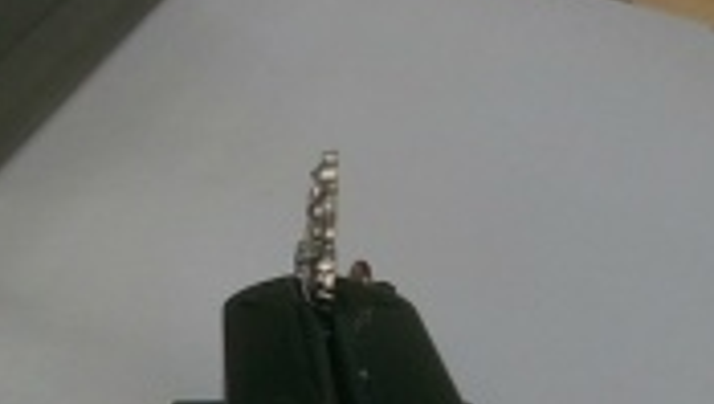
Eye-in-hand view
Input: What's the depth of the spot at column 381, row 263 in this frame?
Output: Its depth is about 264 mm.
Input: i need the depth for the spot at column 532, row 132
Output: 307 mm from the camera.
Input: In this picture, how far from the camera is the spot at column 259, row 124?
Output: Around 300 mm.
Input: How far is the spot at column 373, row 83 to the spot at column 532, row 132?
Output: Roughly 56 mm.
